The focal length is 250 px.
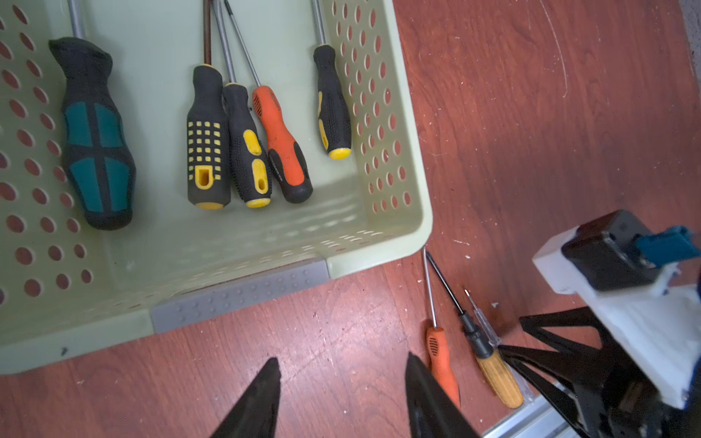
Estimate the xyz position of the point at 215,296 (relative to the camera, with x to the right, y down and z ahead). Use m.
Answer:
(-0.060, 0.031, 0.113)

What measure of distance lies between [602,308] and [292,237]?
206 millimetres

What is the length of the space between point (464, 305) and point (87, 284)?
29.1 centimetres

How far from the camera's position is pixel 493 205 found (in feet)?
0.819

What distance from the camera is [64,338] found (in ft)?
0.325

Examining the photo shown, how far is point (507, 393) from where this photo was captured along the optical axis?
228mm

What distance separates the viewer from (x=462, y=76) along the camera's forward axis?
0.244 meters

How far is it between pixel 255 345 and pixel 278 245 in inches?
2.97

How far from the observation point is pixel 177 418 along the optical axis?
181 millimetres

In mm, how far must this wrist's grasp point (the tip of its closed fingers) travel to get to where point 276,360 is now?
26

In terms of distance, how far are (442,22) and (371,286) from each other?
24.7 cm

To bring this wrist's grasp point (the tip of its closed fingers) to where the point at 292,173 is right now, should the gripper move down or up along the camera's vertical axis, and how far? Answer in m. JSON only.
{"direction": "up", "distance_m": 0.085}

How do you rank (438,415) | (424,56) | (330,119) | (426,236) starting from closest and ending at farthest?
1. (438,415)
2. (426,236)
3. (330,119)
4. (424,56)

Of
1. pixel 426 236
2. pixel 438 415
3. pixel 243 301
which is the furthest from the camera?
pixel 426 236

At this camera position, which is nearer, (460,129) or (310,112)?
(310,112)

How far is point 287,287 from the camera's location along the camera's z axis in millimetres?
120

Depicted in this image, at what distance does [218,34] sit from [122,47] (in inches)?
2.57

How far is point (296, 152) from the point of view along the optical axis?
7.17 inches

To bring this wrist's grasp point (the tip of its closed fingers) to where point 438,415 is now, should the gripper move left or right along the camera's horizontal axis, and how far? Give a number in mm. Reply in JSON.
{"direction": "right", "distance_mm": 25}

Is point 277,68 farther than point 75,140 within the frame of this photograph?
Yes

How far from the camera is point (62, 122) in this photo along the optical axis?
15.7 centimetres

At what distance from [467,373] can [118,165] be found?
12.63 inches

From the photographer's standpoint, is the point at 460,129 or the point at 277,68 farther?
the point at 460,129

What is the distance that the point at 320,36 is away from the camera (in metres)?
0.204

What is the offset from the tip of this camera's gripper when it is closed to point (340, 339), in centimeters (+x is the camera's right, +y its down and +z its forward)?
(-0.4, 4.2, 11.6)

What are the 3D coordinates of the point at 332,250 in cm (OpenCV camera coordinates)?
(-0.8, 1.4, 14.1)

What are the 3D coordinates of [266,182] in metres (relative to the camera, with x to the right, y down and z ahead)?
(-0.058, -0.028, 0.178)
